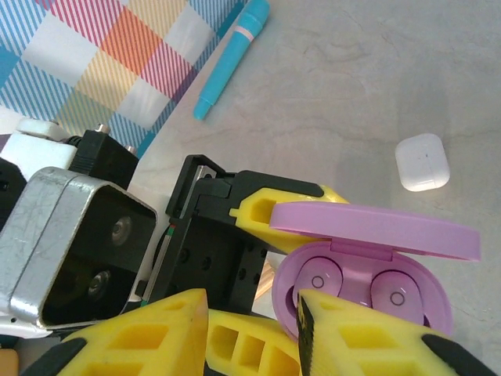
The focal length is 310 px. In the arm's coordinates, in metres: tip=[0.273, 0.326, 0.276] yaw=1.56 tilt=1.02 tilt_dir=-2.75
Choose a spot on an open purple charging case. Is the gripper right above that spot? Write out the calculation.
Open purple charging case: pixel (353, 268)
Going straight down, the gripper lands at: (285, 309)
Offset right in the picture ≈ 0.025 m
Offset up in the picture ≈ 0.012 m
Picture right, in the arm's axes = (cos(yaw), sin(yaw)) = (cos(1.56), sin(1.56)) = (0.011, 1.000)
Picture up, in the arm's axes = (-sin(yaw), cos(yaw)) = (-1.000, 0.011)
Move = offset right · picture right + offset up · picture up = 0.025 · (0.011, 1.000) + 0.012 · (-1.000, 0.011) = (-0.012, 0.025) m
New position = tip + move = (0.273, 0.326) + (-0.012, 0.025) = (0.261, 0.351) m
Length of the move = √((-0.012)² + 0.025²) = 0.028 m
Lined up (within 0.02 m)? 0.028 ≥ 0.02, so no
